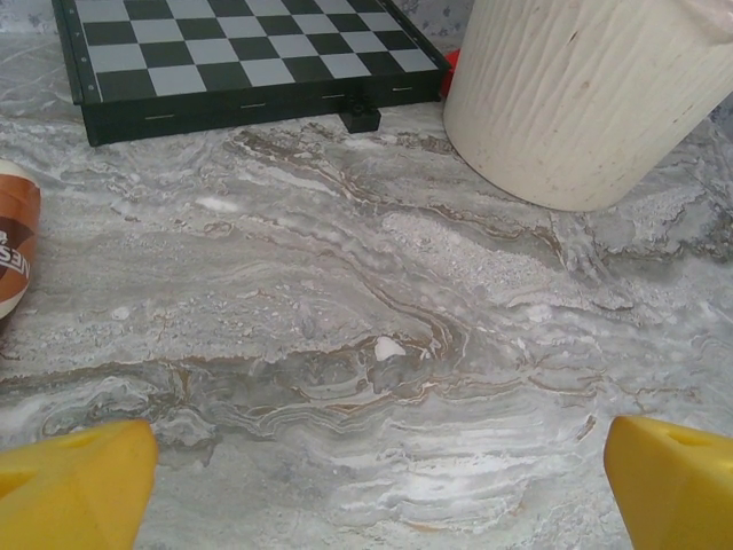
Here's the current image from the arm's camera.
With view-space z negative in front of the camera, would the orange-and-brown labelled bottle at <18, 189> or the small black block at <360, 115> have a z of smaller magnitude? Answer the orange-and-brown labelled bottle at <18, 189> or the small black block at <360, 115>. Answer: The orange-and-brown labelled bottle
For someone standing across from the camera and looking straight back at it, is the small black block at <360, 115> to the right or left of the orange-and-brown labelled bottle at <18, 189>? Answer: Left
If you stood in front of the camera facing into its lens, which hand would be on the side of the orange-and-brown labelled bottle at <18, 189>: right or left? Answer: Right
